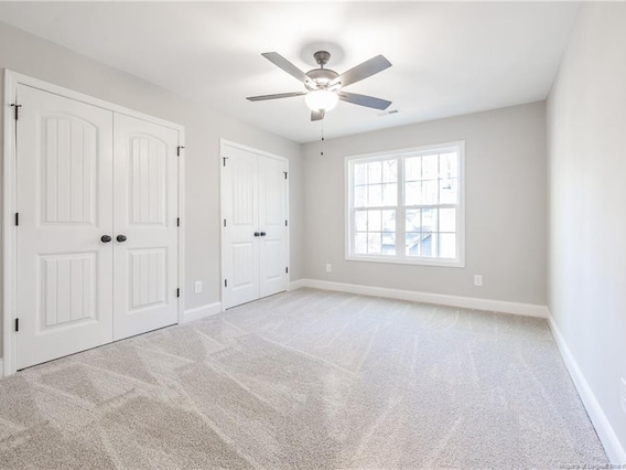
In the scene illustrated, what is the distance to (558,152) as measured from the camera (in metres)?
2.60

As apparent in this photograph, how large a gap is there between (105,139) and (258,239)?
217cm

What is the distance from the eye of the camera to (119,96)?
284 cm

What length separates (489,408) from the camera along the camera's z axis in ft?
5.58

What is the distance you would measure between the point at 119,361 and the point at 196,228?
155 centimetres

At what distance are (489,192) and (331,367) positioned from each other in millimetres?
2947

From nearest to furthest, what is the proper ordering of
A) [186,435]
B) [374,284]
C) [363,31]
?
1. [186,435]
2. [363,31]
3. [374,284]

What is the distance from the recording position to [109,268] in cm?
278

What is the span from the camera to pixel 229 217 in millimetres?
3944

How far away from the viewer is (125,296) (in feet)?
9.52

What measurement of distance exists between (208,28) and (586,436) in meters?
3.37

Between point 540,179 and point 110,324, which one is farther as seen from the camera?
point 540,179

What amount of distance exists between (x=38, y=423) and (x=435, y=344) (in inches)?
109

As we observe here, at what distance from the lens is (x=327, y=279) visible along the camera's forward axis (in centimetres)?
504

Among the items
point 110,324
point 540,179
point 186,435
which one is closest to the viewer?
point 186,435

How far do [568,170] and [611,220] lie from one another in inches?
43.3

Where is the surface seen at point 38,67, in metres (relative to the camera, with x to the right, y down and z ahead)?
(-2.08, -1.27, 2.36)

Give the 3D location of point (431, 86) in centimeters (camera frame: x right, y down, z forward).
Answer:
(122, -152, 303)

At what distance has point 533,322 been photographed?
318 centimetres

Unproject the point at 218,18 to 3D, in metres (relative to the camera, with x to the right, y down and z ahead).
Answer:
(-0.65, -1.50, 2.10)

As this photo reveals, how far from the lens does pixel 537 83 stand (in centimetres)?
291

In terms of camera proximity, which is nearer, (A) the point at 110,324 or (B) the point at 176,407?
(B) the point at 176,407
